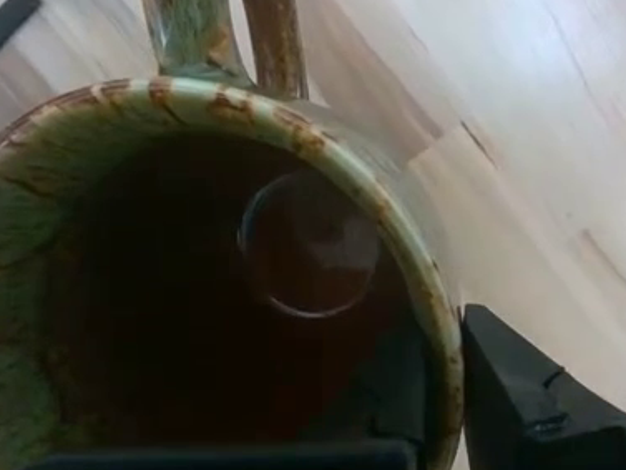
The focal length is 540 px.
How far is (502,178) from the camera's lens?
8.16 inches

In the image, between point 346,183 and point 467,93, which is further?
point 467,93

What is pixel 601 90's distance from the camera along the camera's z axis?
0.623ft

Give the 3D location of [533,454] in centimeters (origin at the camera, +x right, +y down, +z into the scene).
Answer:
(2.5, 2.4, 5.7)

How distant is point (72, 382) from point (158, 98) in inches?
3.22

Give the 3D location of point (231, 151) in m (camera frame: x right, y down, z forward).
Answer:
(-0.021, -0.022, 0.147)

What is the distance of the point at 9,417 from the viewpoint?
11.9 cm

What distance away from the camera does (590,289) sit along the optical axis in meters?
0.206

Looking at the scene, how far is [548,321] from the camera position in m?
0.213

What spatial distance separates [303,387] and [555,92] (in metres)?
0.141

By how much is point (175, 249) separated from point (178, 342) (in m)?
0.027

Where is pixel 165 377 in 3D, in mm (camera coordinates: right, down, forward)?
(-40, 39, 155)

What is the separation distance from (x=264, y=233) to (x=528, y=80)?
115 mm

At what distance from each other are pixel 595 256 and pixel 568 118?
5.6cm

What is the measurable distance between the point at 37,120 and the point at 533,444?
8.6 cm

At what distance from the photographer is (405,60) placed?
20.9 cm

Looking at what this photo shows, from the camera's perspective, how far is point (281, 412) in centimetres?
15.6

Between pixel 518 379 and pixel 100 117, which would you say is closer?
pixel 518 379

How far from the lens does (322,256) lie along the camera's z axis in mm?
182

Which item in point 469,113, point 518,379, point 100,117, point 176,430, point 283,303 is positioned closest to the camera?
point 518,379

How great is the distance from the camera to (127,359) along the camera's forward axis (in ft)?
0.490

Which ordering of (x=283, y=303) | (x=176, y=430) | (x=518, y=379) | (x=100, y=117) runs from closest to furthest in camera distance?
1. (x=518, y=379)
2. (x=100, y=117)
3. (x=176, y=430)
4. (x=283, y=303)
